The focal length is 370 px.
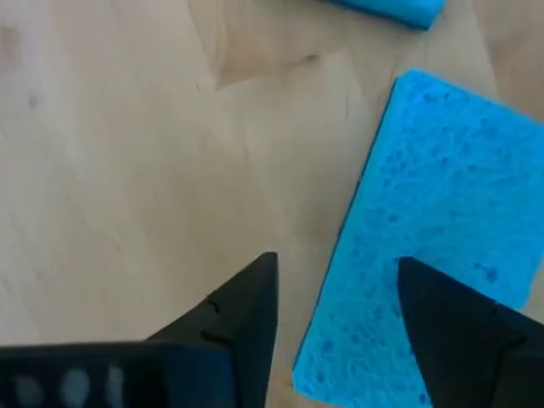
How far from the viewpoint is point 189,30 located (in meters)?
0.12

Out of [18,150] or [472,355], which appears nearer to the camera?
[472,355]

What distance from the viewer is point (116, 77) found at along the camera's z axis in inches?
4.75

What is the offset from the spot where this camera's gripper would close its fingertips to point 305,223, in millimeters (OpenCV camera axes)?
(-10, -14, 13)

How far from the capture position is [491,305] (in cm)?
6.9

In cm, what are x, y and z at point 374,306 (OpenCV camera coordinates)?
(3.1, 3.1, 10.7)

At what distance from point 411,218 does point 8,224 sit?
124 millimetres

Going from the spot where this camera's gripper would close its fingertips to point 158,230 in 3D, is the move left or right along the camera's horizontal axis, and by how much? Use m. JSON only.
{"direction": "left", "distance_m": 0.058}

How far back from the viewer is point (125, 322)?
122 mm

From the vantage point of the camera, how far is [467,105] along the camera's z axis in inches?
4.03

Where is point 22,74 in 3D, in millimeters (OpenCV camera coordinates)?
(-77, -40, 122)

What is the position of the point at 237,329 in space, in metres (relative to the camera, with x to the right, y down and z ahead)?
(-0.006, 0.022, 0.064)

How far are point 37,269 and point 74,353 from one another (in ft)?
0.33

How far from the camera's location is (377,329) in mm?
107

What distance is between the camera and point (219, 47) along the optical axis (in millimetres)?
119

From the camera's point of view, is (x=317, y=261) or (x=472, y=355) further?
(x=317, y=261)

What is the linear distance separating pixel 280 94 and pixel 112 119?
5.3cm

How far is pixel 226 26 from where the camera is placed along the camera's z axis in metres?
0.12

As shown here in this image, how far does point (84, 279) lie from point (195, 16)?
9.0 cm

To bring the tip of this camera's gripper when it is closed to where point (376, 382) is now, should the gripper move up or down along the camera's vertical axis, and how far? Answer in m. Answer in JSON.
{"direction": "down", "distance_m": 0.034}

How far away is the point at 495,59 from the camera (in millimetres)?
117

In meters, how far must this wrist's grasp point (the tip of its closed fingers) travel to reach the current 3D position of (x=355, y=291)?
0.007

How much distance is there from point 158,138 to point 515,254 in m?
0.12

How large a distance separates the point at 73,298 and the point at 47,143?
49 millimetres
